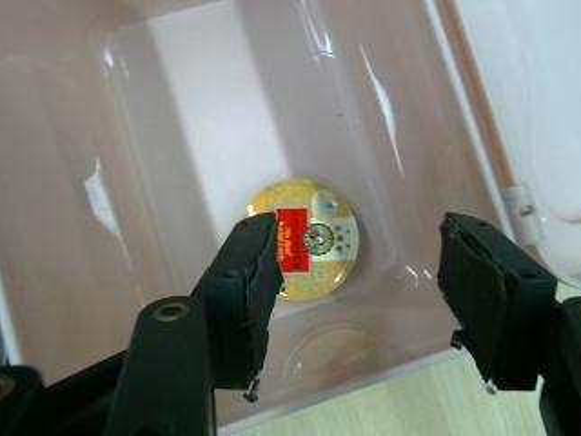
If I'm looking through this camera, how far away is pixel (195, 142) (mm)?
252
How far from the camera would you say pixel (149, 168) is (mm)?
251
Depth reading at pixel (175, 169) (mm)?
251
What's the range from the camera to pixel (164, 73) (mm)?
254
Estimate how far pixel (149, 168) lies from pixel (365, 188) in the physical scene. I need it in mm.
135
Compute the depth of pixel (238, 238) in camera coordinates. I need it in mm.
88
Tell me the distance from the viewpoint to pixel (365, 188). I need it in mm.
248
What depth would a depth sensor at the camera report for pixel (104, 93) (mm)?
252
